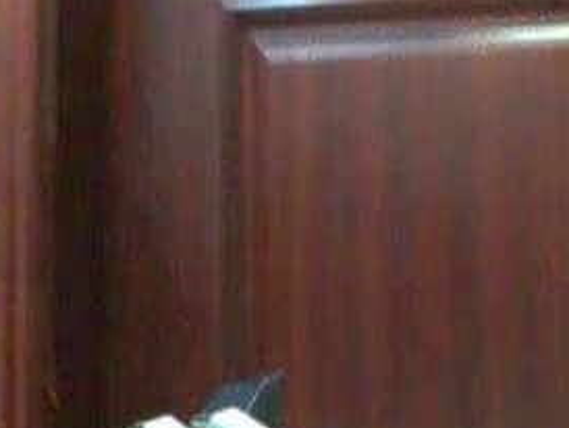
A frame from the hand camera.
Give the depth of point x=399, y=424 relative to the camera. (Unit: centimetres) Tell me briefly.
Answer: Estimated at 62.9 cm.
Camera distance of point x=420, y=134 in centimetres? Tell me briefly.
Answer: Roughly 62.4 cm.
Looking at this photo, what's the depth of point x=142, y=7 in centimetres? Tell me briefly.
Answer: 68.3 cm, roughly.
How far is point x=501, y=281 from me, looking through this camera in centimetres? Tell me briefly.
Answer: It's 60.6 cm away.
